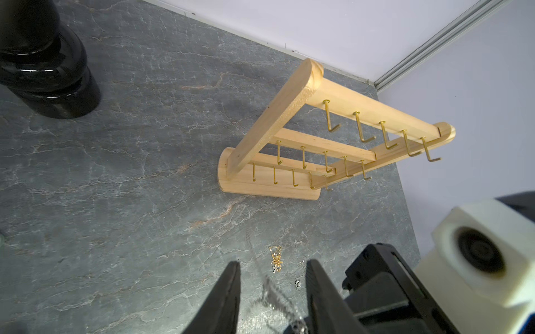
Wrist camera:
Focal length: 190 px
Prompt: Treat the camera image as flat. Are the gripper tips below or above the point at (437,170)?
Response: below

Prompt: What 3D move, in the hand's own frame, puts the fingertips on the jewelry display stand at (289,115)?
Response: 2.0 centimetres to the right / 4.4 centimetres up / 12.6 centimetres forward

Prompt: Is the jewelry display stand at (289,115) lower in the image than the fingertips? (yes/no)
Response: no

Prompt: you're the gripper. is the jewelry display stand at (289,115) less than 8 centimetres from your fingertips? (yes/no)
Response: no

